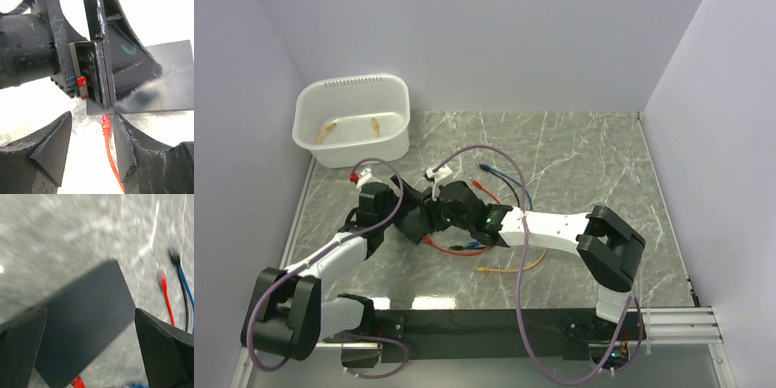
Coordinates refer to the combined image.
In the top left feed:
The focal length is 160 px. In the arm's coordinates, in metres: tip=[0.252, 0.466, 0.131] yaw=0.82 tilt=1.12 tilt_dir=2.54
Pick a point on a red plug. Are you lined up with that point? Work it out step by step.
Red plug: pixel (106, 123)
Where the gripper would land if lowered straight down: (115, 122)
Offset right in the image: about -0.012 m
Offset up in the image: about -0.002 m
Image right, in the arm's axes = (cos(yaw), sin(yaw)) = (cos(0.82), sin(0.82)) = (0.682, 0.731)
Image up, in the arm's axes = (-sin(yaw), cos(yaw)) = (-0.731, 0.682)
Move = offset right * image right + offset up * image up = -0.012 * (0.682, 0.731) + (-0.002) * (-0.731, 0.682) = (-0.007, -0.010) m
New position = tip + move = (0.252, 0.466) + (-0.007, -0.010) = (0.245, 0.456) m
Length of the move = sqrt((-0.007)^2 + (-0.010)^2) = 0.012 m
Lined up (within 0.02 m)? 0.012 < 0.02, so yes
